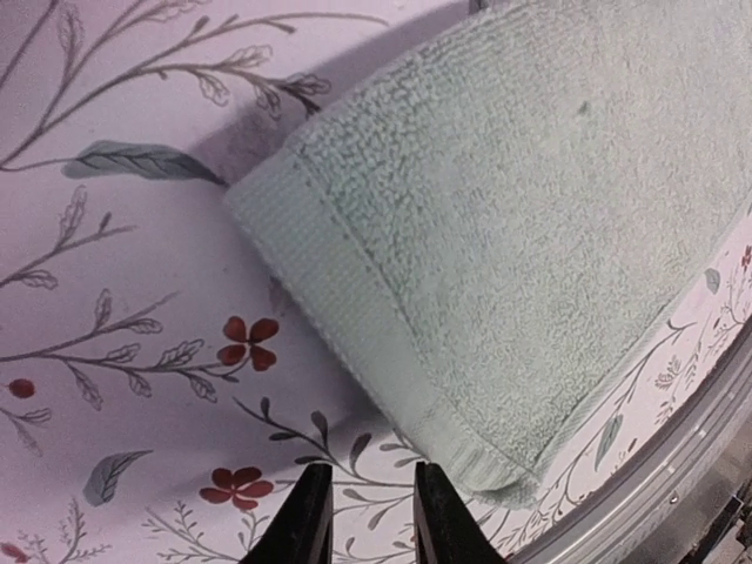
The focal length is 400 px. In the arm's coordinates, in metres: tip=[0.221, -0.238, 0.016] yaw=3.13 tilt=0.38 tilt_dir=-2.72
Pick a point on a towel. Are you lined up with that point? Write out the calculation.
Towel: at (489, 222)
Spot straight below the gripper: (357, 448)
Error right in the image ≈ 0.034 m
Error up in the image ≈ 0.061 m
Image right, in the arm's axes = (cos(yaw), sin(yaw)) = (cos(3.13), sin(3.13)) = (-1.000, 0.012)
Image up, in the arm's axes = (-sin(yaw), cos(yaw)) = (-0.012, -1.000)
Move = error right · image right + error up · image up = 0.034 · (-1.000, 0.012) + 0.061 · (-0.012, -1.000) = (-0.035, -0.061) m
New position = tip + move = (0.221, -0.238) + (-0.035, -0.061) = (0.186, -0.299) m
Length of the move = √((-0.035)² + (-0.061)²) = 0.070 m
Lined up (within 0.02 m)? 0.070 ≥ 0.02, so no
